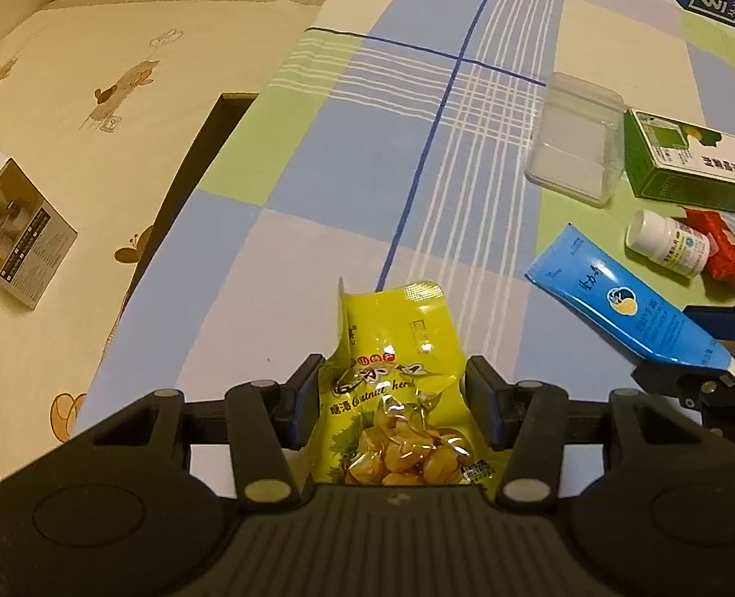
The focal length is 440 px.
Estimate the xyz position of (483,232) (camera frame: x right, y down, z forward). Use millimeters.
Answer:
(62, -35, 229)

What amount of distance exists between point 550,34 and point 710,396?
12.60 inches

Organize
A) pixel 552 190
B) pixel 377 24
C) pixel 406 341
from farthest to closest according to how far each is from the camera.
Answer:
1. pixel 377 24
2. pixel 552 190
3. pixel 406 341

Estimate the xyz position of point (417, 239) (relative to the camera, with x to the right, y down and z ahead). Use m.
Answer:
(0.026, -0.031, 0.227)

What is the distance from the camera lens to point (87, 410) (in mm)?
186

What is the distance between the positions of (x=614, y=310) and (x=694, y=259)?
64 mm

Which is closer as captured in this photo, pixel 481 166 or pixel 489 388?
pixel 489 388

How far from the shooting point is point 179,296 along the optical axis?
21.4cm

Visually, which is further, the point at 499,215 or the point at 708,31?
the point at 708,31

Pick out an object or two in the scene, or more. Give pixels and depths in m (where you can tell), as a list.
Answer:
- checked tablecloth (350,166): 0.248 m
- yellow snack pouch (394,391): 0.149 m
- small grey box (12,231)
- patterned bedding (83,59): 0.745 m

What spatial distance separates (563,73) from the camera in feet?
0.94

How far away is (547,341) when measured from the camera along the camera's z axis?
0.666ft

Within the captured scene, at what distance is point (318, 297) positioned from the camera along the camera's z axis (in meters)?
0.21

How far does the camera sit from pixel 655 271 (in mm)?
218

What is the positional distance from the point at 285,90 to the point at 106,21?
97.1 centimetres

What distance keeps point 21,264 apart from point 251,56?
0.53m

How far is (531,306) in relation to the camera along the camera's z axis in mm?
211

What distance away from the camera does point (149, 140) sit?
2.030ft
